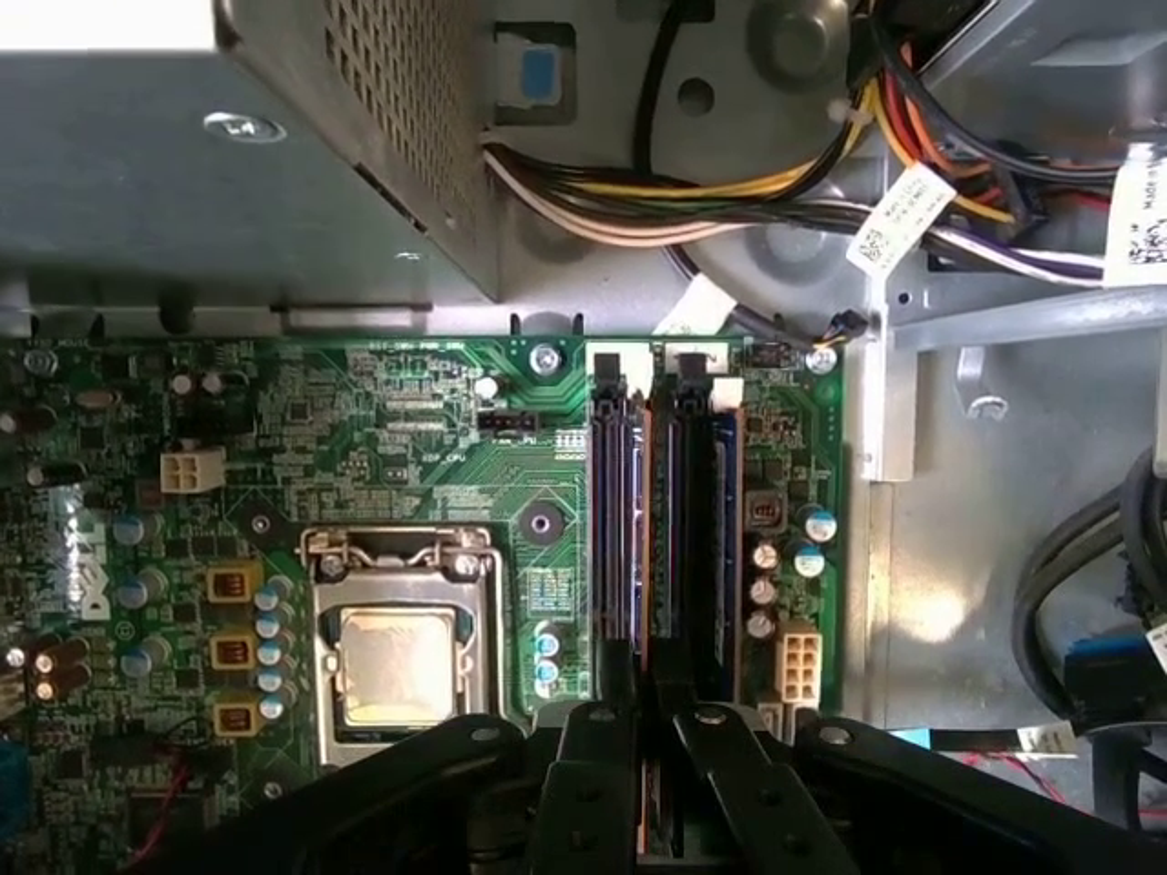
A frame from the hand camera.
> is the square processor socket located at <398, 651> over 2.8 inches wide
nope
